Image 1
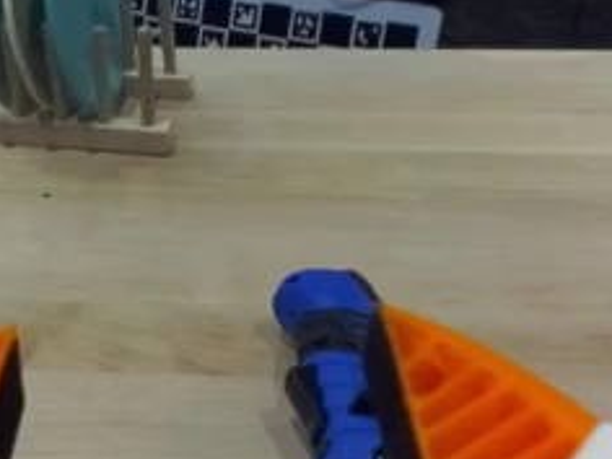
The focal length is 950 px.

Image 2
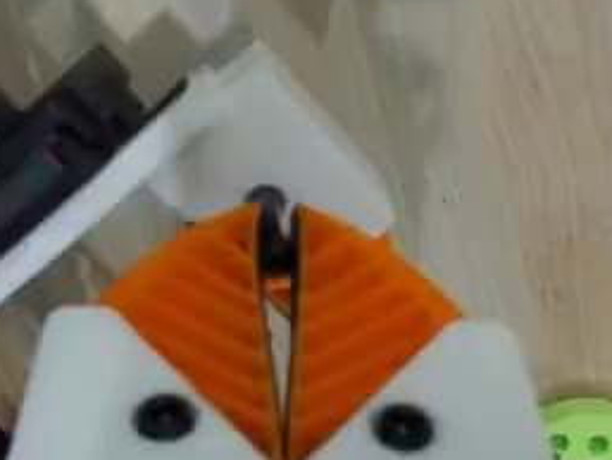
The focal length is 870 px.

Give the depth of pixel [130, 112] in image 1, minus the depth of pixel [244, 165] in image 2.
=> 0.348m
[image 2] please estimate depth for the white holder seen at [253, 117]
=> 0.198m
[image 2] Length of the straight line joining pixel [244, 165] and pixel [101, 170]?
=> 0.034m
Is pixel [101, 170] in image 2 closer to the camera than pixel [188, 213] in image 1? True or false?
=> True
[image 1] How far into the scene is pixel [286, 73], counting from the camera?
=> 0.624m
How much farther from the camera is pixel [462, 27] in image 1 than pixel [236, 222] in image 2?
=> 2.089m
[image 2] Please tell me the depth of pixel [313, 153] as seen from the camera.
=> 0.204m
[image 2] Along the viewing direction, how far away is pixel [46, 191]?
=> 0.189m
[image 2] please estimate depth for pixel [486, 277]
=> 0.414m
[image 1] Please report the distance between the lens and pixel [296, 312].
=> 0.394m
